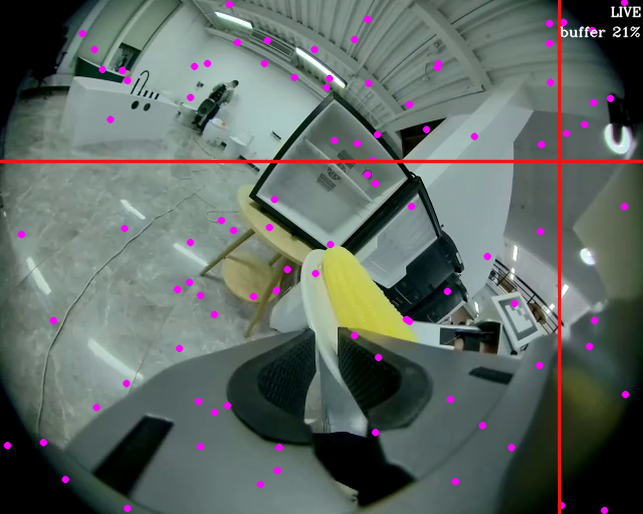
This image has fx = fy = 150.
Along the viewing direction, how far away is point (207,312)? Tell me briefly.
744 millimeters or so.
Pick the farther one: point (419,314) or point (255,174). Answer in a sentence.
Point (255,174) is deeper.
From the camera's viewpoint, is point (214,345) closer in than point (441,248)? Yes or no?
yes
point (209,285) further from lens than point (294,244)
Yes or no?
yes
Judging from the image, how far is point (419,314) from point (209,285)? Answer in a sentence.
It comes to 2094 millimeters.
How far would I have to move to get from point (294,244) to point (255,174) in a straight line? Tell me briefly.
Somewhere around 3446 millimeters.
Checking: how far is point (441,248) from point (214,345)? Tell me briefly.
approx 1595 millimeters
